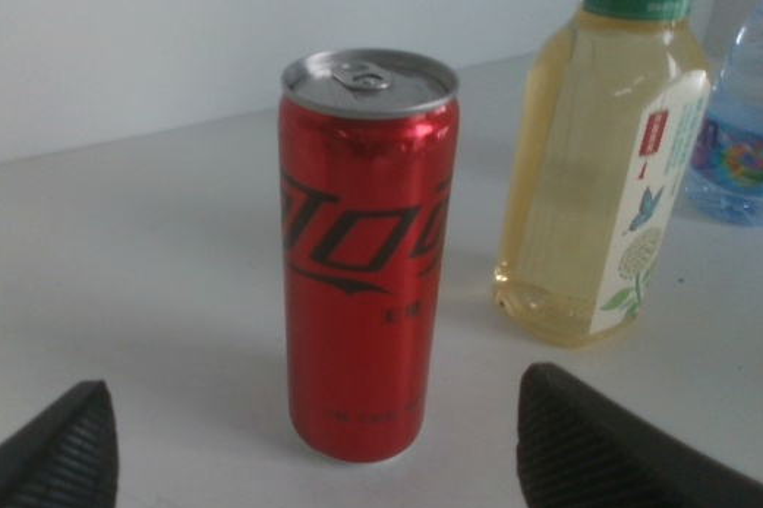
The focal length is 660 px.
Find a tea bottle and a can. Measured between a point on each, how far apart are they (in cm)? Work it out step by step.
Tea bottle: at (599, 163), depth ≈ 27.5 cm
Can: at (368, 252), depth ≈ 20.2 cm
Offset across the image ≈ 10.9 cm
Depth offset = 27.5 - 20.2 = 7.3 cm
Distance = sqrt(offset across the image^2 + depth offset^2) = sqrt(10.9^2 + 7.3^2) = 13.1 cm
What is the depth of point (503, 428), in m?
0.284
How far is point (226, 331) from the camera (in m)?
0.336
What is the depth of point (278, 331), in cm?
33.6
